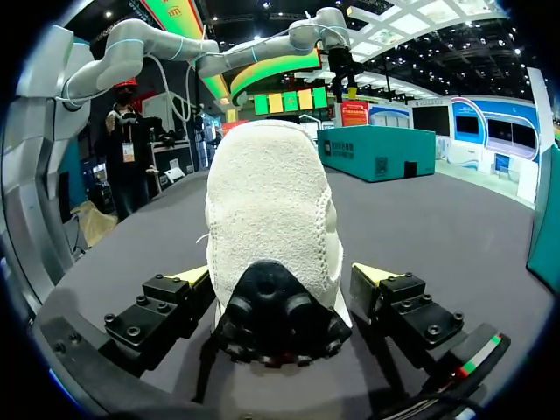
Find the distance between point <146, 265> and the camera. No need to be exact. Approx. 17 centimeters.
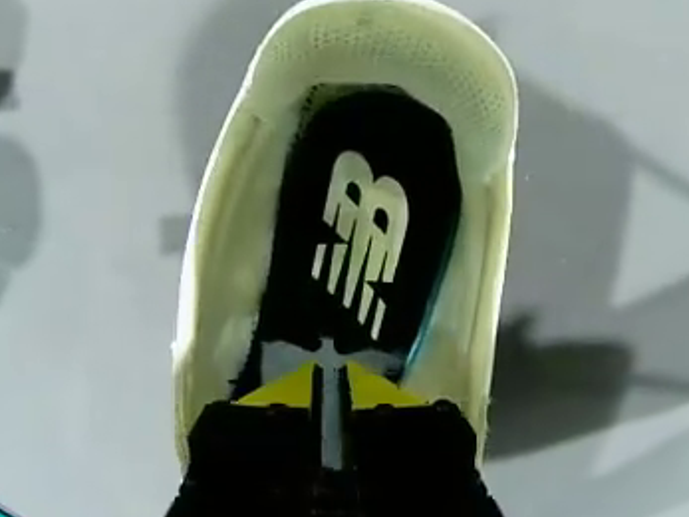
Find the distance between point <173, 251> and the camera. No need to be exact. Approx. 18 centimeters.
